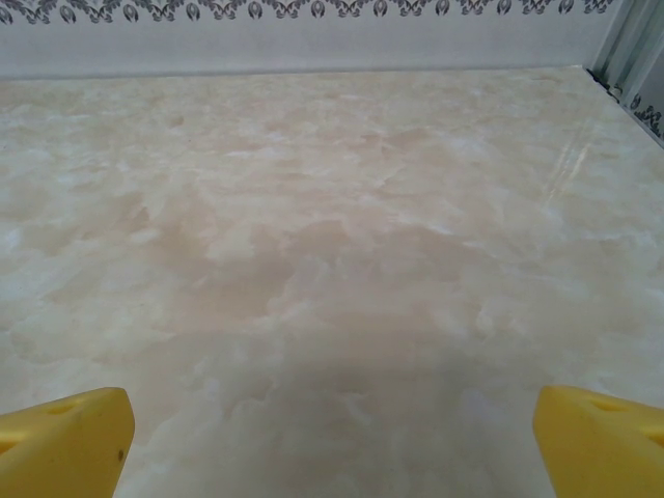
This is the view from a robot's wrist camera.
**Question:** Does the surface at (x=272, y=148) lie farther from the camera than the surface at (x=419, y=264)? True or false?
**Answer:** True

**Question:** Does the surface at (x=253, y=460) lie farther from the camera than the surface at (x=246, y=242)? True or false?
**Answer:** False

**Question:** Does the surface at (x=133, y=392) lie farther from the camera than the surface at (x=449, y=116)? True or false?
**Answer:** False

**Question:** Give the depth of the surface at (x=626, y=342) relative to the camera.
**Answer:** Approx. 191 millimetres

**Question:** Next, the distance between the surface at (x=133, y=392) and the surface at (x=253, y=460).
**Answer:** Approx. 63 millimetres

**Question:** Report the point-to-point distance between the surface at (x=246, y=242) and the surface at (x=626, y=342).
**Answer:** Approx. 201 millimetres

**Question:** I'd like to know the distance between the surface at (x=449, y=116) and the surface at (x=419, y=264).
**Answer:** Approx. 165 millimetres

